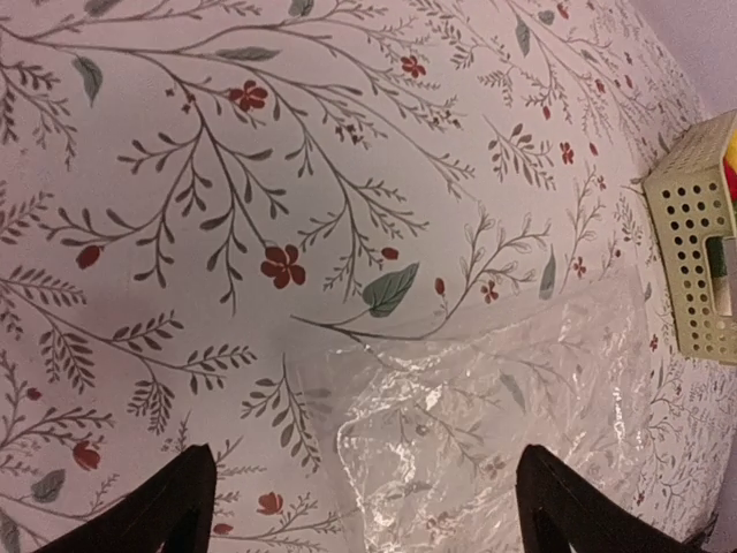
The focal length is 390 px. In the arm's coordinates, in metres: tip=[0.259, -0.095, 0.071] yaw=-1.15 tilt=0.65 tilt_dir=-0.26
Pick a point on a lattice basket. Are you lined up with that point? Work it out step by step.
Lattice basket: pixel (686, 192)
Going straight down, the gripper lands at: (294, 402)
Offset right in the picture: about 0.307 m
Offset up in the picture: about 0.122 m
Picture right, in the arm's axes = (cos(yaw), sin(yaw)) = (cos(-1.15), sin(-1.15)) = (0.408, -0.913)
Picture up, in the arm's axes = (-sin(yaw), cos(yaw)) = (0.913, 0.408)
Move = offset right * picture right + offset up * picture up = 0.307 * (0.408, -0.913) + 0.122 * (0.913, 0.408) = (0.237, -0.231) m
Goal = tip + move = (0.259, -0.095) + (0.237, -0.231) = (0.496, -0.326) m
Length of the move = sqrt(0.237^2 + (-0.231)^2) = 0.331 m
Lined up (within 0.02 m)? 0.331 >= 0.02, so no
